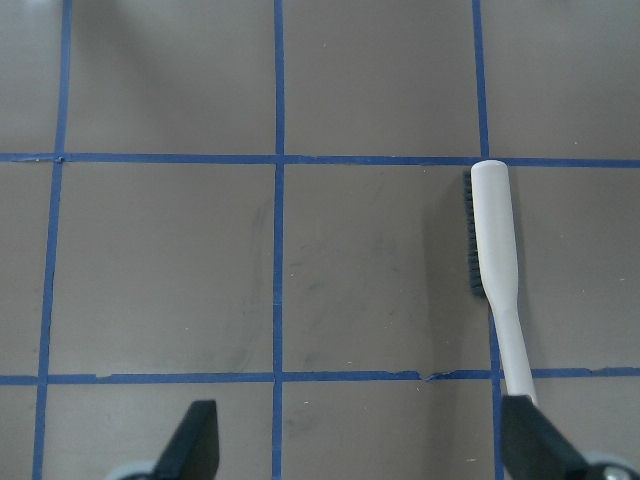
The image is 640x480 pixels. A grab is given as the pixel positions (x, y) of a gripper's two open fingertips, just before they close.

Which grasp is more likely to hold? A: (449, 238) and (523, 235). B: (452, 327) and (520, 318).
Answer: A

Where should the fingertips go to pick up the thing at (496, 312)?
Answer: [[453, 273], [526, 256]]

